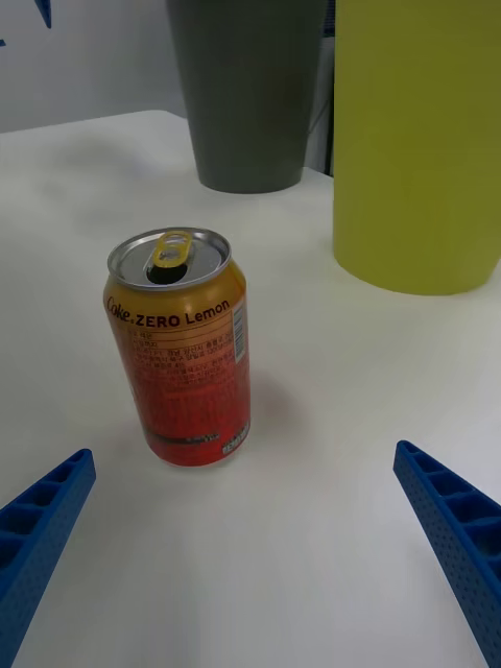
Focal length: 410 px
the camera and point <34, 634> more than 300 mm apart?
No.

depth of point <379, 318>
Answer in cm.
It's 34.7 cm away.

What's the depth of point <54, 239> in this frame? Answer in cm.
Roughly 47.7 cm.

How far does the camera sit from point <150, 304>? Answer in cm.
Estimated at 16.6 cm.

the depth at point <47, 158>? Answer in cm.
73.6 cm from the camera.

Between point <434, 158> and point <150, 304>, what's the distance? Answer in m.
Estimated: 0.246 m.

